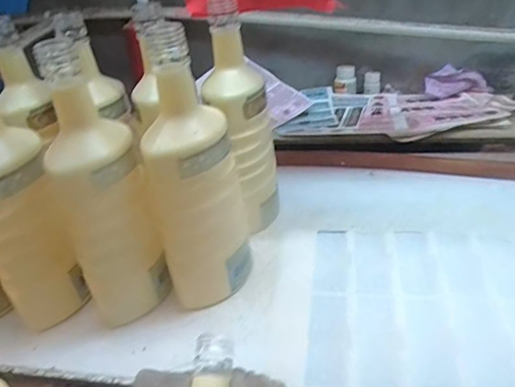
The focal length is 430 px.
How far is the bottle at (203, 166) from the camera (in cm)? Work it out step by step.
Opposite edges: (158, 21), (219, 302)
True span ≈ 25.9 cm
Apparent span = sqrt((219 - 158)^2 + (302 - 21)^2) = 288 px
Distance = focal length * true span / apparent span = 430 * 25.9 / 288 = 38.7 cm
